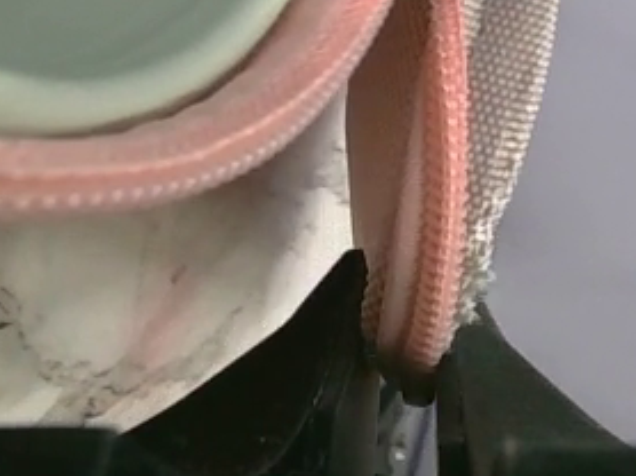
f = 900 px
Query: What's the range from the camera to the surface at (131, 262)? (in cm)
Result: about 22.4 centimetres
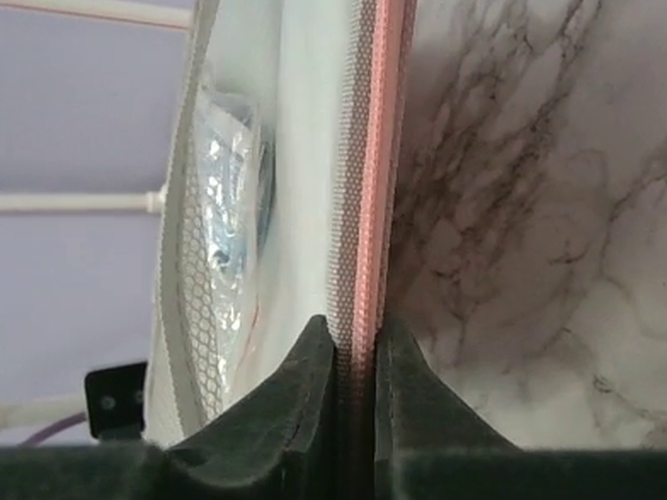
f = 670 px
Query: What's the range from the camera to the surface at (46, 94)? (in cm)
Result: about 86.2 centimetres
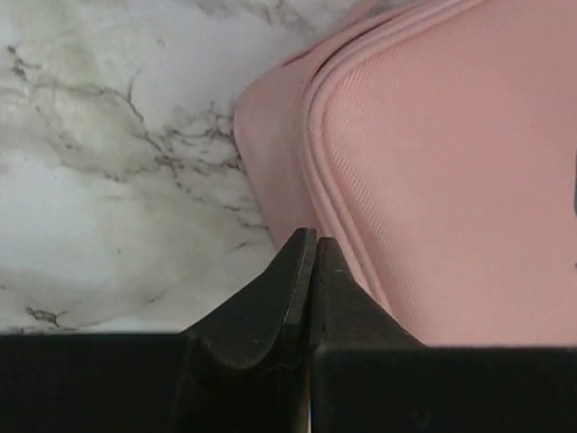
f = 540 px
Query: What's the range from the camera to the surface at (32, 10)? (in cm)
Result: about 25.0 centimetres
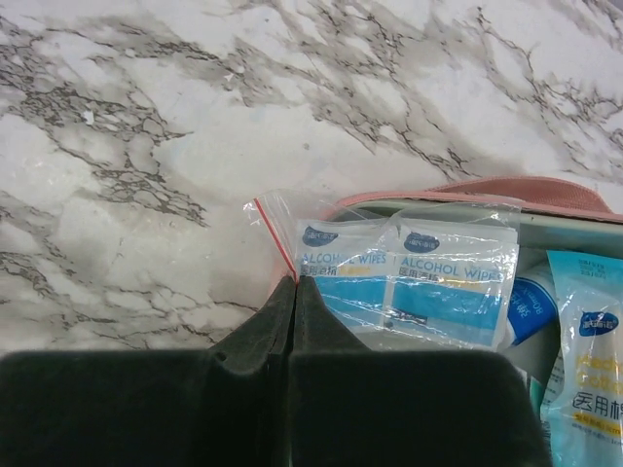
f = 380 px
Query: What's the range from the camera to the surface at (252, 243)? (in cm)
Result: about 23.4 centimetres
